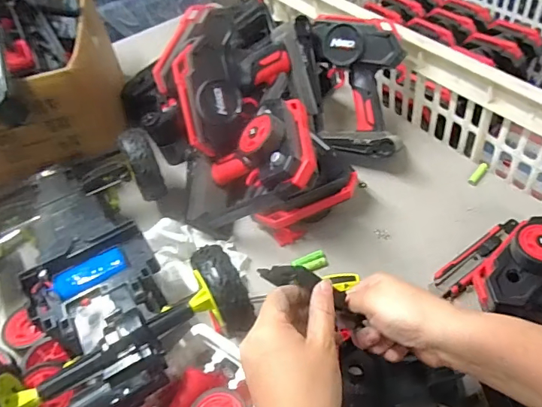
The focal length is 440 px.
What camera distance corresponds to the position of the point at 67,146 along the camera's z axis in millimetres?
671

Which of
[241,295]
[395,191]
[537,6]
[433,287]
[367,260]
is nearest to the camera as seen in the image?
[241,295]

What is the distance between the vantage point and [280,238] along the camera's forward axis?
1.936ft

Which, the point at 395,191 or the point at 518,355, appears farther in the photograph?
the point at 395,191

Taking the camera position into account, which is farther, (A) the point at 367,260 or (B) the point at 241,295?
(A) the point at 367,260

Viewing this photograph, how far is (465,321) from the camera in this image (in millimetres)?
310

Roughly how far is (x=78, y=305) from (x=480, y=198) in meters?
0.516

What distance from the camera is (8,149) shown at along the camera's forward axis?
0.632 metres

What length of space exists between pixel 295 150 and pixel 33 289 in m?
0.315

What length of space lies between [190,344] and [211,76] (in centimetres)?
32.5

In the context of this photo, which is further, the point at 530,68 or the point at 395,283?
the point at 530,68

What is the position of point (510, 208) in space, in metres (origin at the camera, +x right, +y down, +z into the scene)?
(0.332, 0.007, 0.578)

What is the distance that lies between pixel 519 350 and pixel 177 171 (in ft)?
1.816

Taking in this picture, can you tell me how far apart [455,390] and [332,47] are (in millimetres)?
466

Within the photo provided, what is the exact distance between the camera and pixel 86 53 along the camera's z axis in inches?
25.85

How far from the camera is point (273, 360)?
0.297 meters

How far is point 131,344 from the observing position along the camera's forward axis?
0.413m

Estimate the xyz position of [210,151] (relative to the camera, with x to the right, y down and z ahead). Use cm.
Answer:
(-7.7, -6.9, 60.8)

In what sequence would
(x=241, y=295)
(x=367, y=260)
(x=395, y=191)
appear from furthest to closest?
(x=395, y=191) > (x=367, y=260) > (x=241, y=295)

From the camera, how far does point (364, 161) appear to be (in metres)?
0.656

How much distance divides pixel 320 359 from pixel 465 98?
46.9 centimetres

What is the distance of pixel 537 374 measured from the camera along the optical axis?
292 millimetres

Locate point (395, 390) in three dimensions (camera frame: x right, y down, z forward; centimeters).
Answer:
(11.7, 17.4, 40.4)
